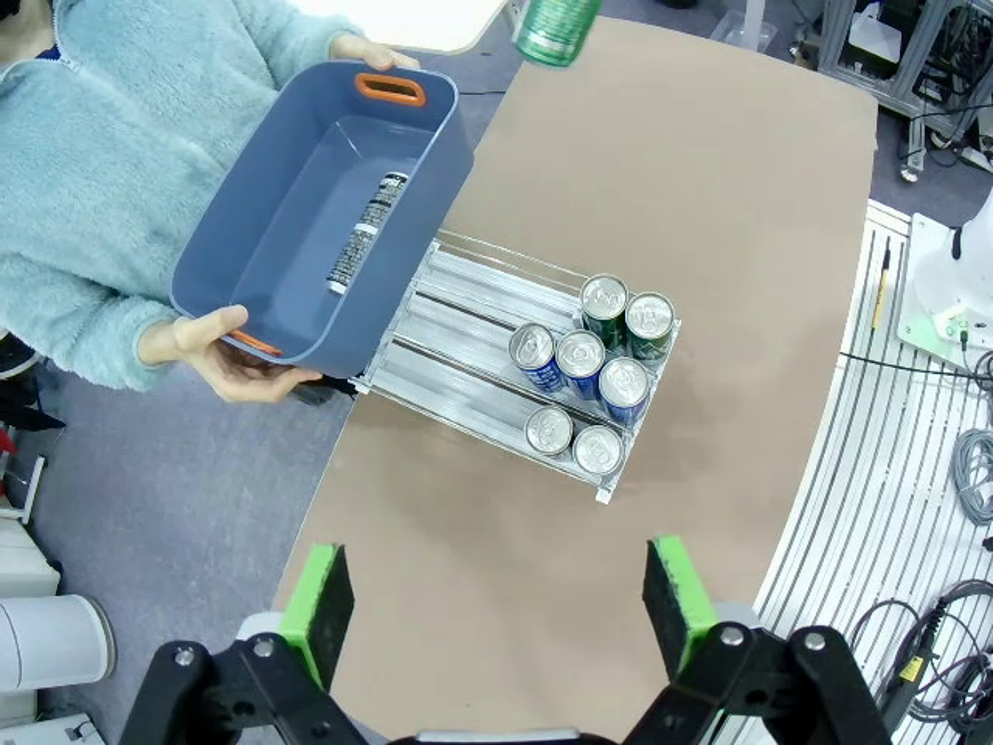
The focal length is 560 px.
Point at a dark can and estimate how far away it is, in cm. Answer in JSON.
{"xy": [532, 342], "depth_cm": 58.7}
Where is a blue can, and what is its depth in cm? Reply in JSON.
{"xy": [622, 376], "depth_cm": 55.3}
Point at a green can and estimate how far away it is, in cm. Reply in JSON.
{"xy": [553, 30], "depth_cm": 34.7}
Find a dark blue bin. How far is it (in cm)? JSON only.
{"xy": [346, 124], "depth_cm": 61.2}
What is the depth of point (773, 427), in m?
0.642
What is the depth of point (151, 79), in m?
0.460
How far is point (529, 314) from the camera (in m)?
0.739
